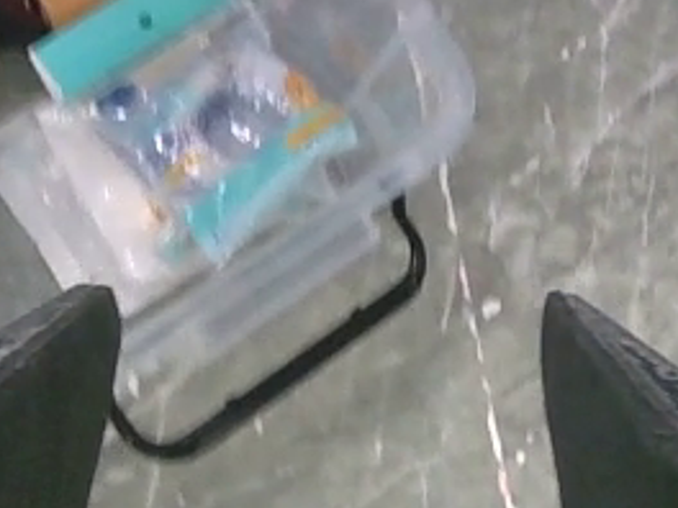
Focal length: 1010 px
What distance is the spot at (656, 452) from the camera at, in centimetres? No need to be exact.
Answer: About 9 centimetres.
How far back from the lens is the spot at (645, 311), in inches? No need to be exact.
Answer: It's roughly 17 inches from the lens.
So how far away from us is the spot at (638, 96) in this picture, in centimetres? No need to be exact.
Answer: Depth: 45 centimetres.
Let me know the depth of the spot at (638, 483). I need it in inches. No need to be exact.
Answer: I'd estimate 4 inches.
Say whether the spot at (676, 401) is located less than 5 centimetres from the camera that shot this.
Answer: no
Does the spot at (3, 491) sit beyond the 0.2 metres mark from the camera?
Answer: no
